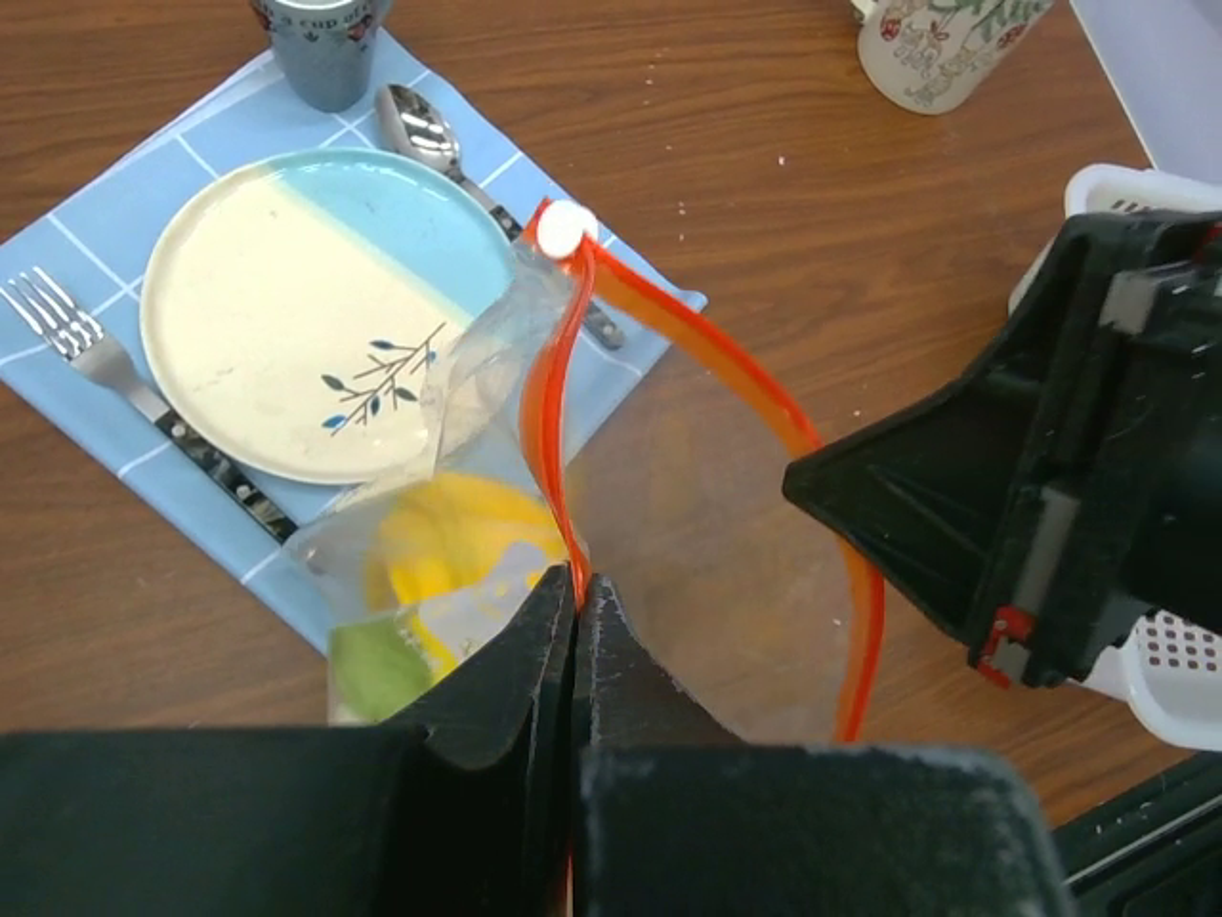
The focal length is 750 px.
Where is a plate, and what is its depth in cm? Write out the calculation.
Pixel: (312, 281)
Endpoints: (168, 229), (428, 364)
Size in the image = √((428 − 168)² + (364 − 229)²) = 293 px
Physical size ≈ 15.8 cm
Distance from the camera = focal length × physical size / size in the image = 750 × 15.8 / 293 = 40.4 cm
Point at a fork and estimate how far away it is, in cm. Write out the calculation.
Pixel: (41, 300)
Endpoints: (15, 279), (289, 536)
Size in the image = √((289 − 15)² + (536 − 279)²) = 376 px
Physical size ≈ 19.8 cm
Distance from the camera = focal length × physical size / size in the image = 750 × 19.8 / 376 = 39.5 cm
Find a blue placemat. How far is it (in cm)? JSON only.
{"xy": [96, 239], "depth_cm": 40.4}
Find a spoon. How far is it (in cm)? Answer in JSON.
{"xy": [413, 125], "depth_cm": 44.9}
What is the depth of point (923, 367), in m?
0.520
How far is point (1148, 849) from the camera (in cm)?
46.5
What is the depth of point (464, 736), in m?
0.072
